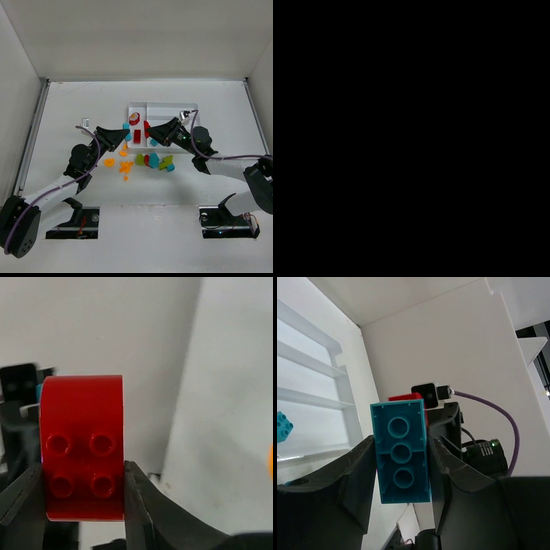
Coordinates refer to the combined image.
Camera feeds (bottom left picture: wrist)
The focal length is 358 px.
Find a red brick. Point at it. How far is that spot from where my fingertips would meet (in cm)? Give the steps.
Where the fingertips would meet: at (85, 469), depth ≈ 14.9 cm
Red brick: at (83, 448), depth ≈ 13.3 cm
Forward = object depth − fingertip depth = 13.3 − 14.9 = -1.6 cm
Right of the fingertips ≈ 0.0 cm
Down from the fingertips ≈ -1.0 cm
Total distance = √(forward² + right² + down²) = √((-1.6)² + 0.0² + (-1.0)²) = 1.9 cm
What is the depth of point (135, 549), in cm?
9.7
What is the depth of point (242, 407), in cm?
44.5
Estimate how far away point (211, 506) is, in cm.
49.8
